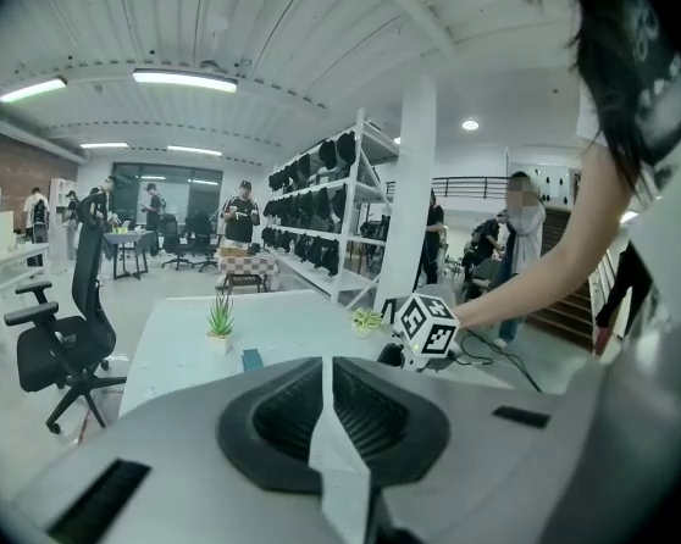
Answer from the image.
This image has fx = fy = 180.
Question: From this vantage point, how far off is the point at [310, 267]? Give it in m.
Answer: Approximately 1.86m

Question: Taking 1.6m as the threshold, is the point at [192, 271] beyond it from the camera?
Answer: Yes

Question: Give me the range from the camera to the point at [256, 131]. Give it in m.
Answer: Approximately 2.80m

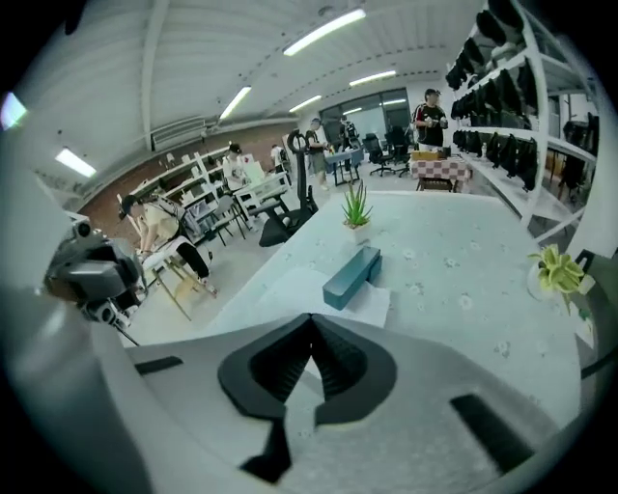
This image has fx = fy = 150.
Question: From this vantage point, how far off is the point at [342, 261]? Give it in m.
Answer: Approximately 0.28m

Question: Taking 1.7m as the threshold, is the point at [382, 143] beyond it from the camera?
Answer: Yes

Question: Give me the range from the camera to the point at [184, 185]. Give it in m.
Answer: Approximately 2.78m

